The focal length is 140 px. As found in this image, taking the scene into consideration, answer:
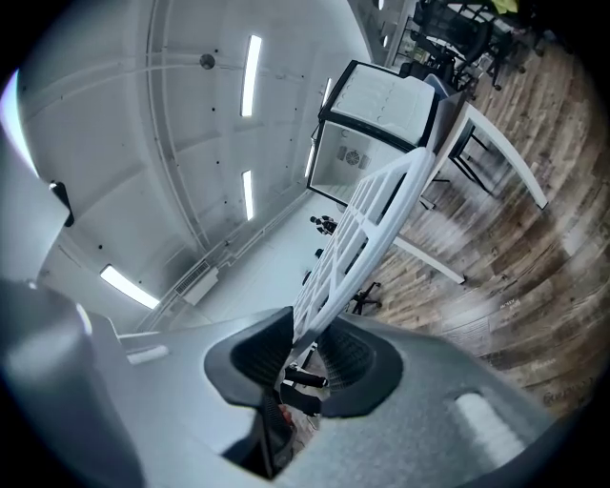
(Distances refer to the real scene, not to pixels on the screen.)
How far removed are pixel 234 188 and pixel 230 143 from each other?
112.5 centimetres

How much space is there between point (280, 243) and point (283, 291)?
1.45m

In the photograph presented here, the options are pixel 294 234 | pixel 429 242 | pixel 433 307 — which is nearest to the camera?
pixel 433 307

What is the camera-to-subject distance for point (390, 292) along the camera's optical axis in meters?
1.51

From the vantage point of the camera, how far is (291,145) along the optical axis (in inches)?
176.24

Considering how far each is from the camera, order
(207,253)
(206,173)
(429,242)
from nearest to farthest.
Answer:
(429,242), (206,173), (207,253)

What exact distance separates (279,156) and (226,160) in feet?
6.81

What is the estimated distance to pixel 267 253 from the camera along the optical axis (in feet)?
13.34

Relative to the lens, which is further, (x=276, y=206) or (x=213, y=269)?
(x=276, y=206)

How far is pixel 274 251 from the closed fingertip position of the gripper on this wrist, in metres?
4.14

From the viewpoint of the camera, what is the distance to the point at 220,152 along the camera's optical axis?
2.44 meters

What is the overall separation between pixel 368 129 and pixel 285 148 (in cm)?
469.1

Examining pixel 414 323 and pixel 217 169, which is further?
pixel 217 169

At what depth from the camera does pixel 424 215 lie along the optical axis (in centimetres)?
152.4

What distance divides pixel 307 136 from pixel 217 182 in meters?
3.90

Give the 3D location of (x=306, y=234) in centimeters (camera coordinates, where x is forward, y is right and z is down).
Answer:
(467.3, 5.0, -12.8)

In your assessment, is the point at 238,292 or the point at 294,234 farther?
the point at 294,234

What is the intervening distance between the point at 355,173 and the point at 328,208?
4.87 meters

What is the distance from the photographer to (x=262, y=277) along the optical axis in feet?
11.88

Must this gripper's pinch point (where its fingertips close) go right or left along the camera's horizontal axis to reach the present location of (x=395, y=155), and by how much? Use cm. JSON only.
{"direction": "right", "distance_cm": 48.9}

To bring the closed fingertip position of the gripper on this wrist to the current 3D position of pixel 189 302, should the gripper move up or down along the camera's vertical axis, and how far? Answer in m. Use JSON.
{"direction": "down", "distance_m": 1.313}

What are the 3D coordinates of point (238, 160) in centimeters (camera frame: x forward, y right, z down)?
(299.0, -155.9, -184.7)

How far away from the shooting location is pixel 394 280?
1.56 metres

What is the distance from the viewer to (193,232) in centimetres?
241.6

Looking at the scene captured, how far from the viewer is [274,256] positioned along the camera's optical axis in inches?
159.15

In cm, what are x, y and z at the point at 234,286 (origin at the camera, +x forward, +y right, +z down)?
(333.9, -176.5, 120.3)

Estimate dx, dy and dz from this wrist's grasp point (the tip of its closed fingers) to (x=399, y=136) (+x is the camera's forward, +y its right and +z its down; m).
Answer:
(0.312, 0.365, -0.438)
